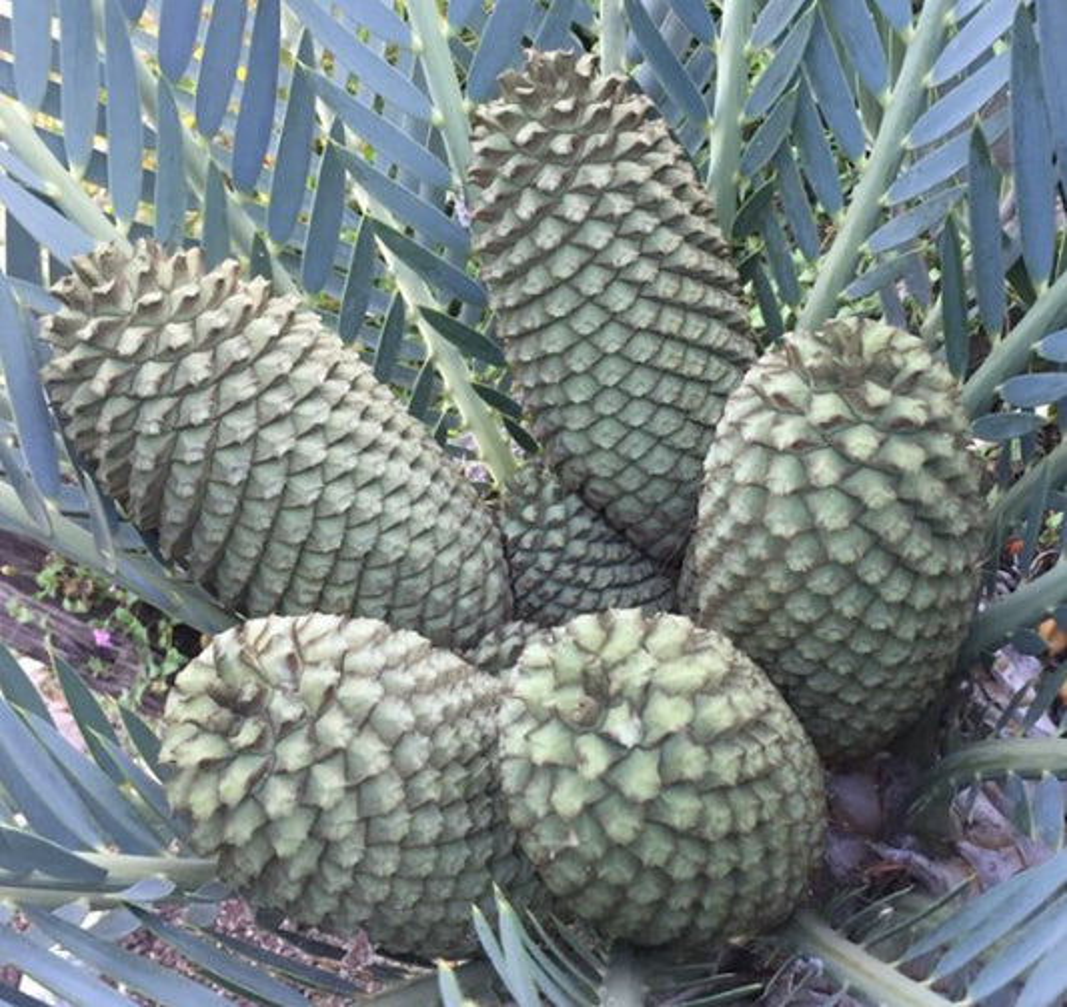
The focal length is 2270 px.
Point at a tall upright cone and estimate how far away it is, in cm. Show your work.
Pixel: (607, 289)
Edge pixels: (547, 53), (675, 561)
Span in pixels = sqrt((675 - 547)^2 + (561 - 53)^2) = 524 px
Actual span ≈ 31.2 cm
Depth = focal length * actual span / span in pixels = 2270 * 31.2 / 524 = 135.2 cm
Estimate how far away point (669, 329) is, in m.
1.350
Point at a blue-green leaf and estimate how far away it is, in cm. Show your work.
Pixel: (1031, 153)
Edge pixels: (1021, 7), (1039, 283)
Span in pixels = sqrt((1039 - 1021)^2 + (283 - 7)^2) = 277 px
Actual span ≈ 15.9 cm
Depth = focal length * actual span / span in pixels = 2270 * 15.9 / 277 = 130.3 cm
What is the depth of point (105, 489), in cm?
134.9
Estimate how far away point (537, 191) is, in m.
1.329
